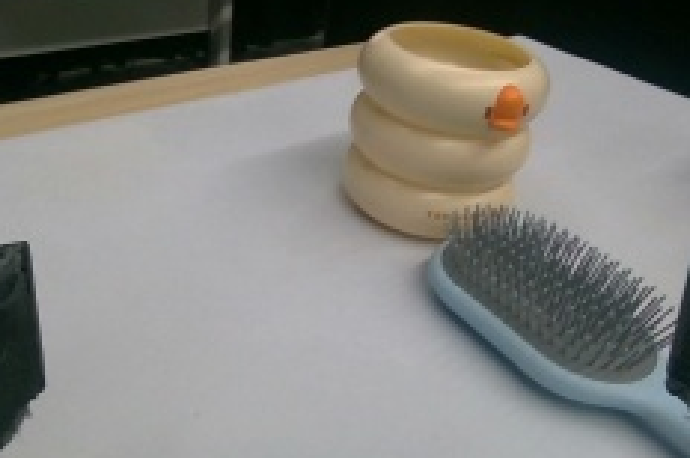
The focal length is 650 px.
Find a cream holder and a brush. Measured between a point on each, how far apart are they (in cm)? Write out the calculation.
Cream holder: pixel (456, 84), depth ≈ 31.4 cm
Brush: pixel (563, 307), depth ≈ 28.4 cm
Gap across the image ≈ 11.2 cm
Depth gap = 31.4 - 28.4 = 3.0 cm
Distance = √(gap across the image² + depth gap²) = √(11.2² + 3.0²) = 11.6 cm
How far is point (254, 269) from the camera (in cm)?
32.4
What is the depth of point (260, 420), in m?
0.244
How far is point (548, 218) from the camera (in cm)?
40.4
